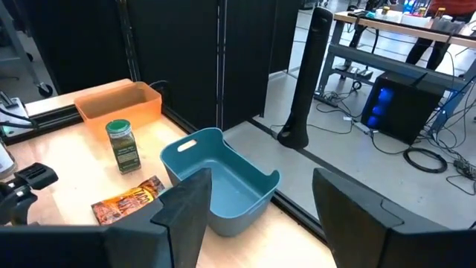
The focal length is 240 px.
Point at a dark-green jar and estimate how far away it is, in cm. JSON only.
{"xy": [117, 126], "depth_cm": 44.8}
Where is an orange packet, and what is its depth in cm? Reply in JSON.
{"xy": [114, 208], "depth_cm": 41.5}
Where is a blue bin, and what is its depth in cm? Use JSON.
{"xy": [243, 188], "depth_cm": 48.1}
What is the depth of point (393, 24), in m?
2.08
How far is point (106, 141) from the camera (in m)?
0.58
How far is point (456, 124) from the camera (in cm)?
241.6
